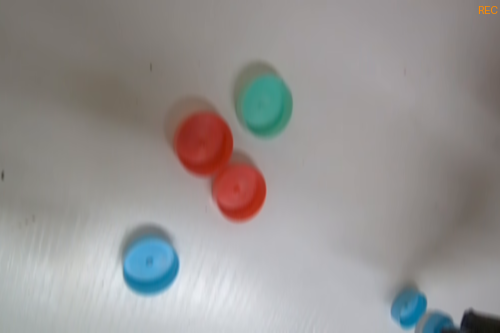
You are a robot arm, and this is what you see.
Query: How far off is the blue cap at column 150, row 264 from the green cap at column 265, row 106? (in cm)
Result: 8.9
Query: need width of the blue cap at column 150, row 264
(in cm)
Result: 2.7
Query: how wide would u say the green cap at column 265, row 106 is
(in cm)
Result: 2.8
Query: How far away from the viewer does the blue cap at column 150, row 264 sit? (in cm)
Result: 16.1
